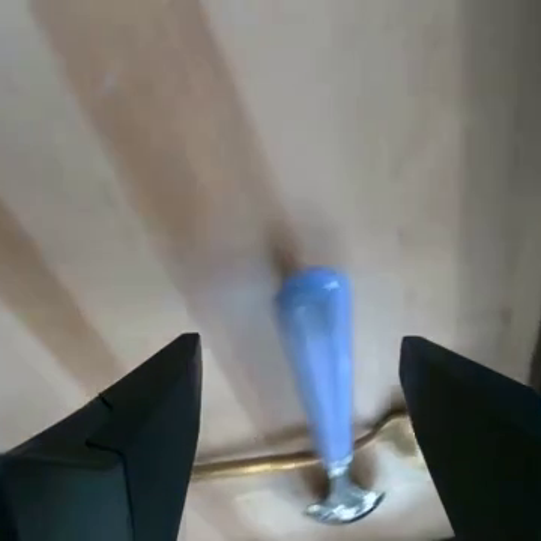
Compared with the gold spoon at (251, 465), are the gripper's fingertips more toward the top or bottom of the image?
top
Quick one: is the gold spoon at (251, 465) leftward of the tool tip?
yep
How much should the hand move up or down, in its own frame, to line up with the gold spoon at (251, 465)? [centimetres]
down: 9.1 centimetres
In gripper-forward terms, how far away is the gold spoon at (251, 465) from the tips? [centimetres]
6.5 centimetres
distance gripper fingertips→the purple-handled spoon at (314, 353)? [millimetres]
33 millimetres
